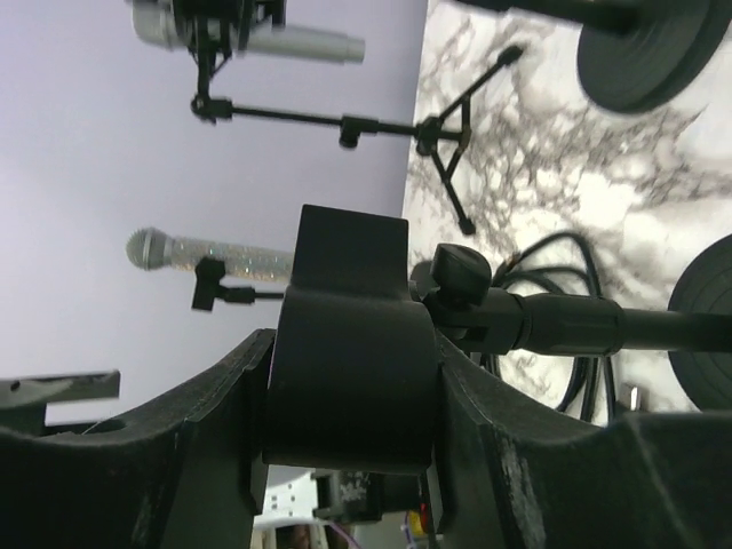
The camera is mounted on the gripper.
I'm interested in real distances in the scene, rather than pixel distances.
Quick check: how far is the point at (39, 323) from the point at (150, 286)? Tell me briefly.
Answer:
Somewhere around 7.2 inches.
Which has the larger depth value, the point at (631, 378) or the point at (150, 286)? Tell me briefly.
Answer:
The point at (150, 286), by depth.
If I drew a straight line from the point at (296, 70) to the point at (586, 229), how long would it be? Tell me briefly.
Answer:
Close to 21.6 inches.
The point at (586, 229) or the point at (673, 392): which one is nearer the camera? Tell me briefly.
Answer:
The point at (673, 392).
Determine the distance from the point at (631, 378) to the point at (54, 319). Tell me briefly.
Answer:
Roughly 32.1 inches in a straight line.
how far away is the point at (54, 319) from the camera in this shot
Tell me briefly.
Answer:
Somewhere near 28.7 inches.
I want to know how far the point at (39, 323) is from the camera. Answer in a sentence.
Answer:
It's 28.6 inches away.
